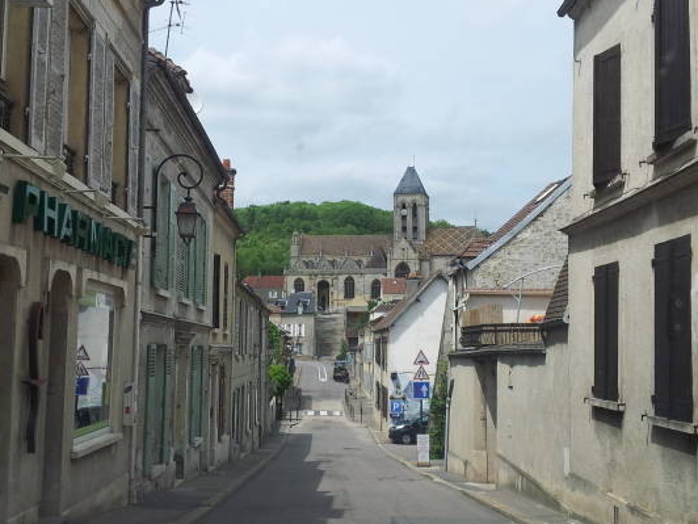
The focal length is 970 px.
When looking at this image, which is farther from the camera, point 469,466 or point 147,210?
point 469,466

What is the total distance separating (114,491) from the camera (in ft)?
44.6

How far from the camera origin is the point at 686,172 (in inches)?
366

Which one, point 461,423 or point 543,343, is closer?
point 543,343

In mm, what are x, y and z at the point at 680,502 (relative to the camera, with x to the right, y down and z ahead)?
(3221, 2335, 9471)

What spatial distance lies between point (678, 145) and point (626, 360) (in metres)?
2.78

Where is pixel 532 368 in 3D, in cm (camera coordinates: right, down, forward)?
(310, 180, 1648)

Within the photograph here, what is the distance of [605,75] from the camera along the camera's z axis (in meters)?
12.4

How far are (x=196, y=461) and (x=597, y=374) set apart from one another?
12453 mm

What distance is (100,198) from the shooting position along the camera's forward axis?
468 inches

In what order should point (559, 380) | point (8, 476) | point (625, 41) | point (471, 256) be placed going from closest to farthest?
point (8, 476) < point (625, 41) < point (559, 380) < point (471, 256)

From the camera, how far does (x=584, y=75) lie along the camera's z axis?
13.5m

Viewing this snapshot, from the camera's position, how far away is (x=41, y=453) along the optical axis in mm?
10732

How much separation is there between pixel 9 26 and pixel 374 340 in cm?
4973

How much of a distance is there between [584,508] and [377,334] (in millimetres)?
42595

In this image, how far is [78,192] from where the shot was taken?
444 inches

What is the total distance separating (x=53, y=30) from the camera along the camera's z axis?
10491mm

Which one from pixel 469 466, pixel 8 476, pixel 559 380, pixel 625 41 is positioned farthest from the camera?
pixel 469 466

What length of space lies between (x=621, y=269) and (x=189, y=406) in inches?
468

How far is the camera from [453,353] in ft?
87.6

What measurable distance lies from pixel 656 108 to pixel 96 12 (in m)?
6.84

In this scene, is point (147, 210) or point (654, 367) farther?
point (147, 210)

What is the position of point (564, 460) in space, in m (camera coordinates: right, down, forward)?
(3.09, 2.84, 13.94)
